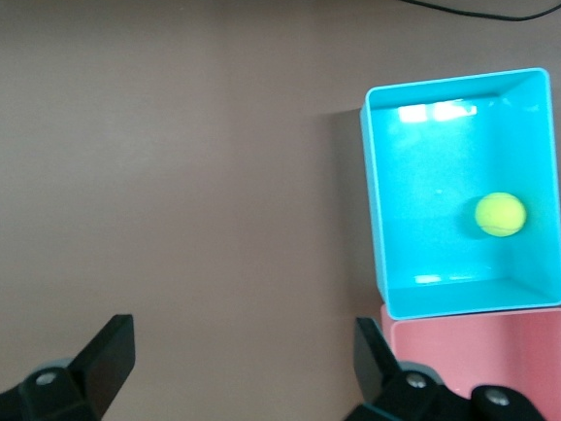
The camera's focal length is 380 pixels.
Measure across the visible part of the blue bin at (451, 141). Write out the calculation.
Actual size ≈ 31.4 cm
Opposite edges: (453, 78), (474, 311)
Size in pixels = √((474 - 453)² + (311 - 78)²) = 234 px
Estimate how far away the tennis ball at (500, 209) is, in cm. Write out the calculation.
Actual size ≈ 6.5 cm
Opposite edges: (500, 192), (500, 236)
Size in pixels = 236 - 192 = 44 px
Distance from the camera = focal length · actual size / size in pixels = 380 · 6.5 / 44 = 56.1 cm
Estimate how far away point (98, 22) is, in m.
0.609
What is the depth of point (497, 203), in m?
0.547
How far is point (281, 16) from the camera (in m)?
0.593
